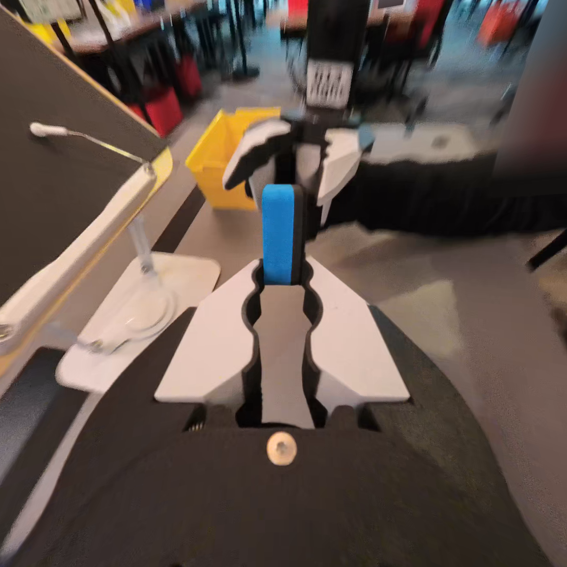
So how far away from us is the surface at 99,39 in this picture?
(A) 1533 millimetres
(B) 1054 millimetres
(A) 1533 millimetres
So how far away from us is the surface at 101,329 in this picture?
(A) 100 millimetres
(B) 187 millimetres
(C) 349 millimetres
(C) 349 millimetres
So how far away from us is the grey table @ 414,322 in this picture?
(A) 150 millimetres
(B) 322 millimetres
(B) 322 millimetres
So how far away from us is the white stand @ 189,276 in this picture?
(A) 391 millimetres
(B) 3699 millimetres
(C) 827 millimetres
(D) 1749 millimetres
(A) 391 millimetres
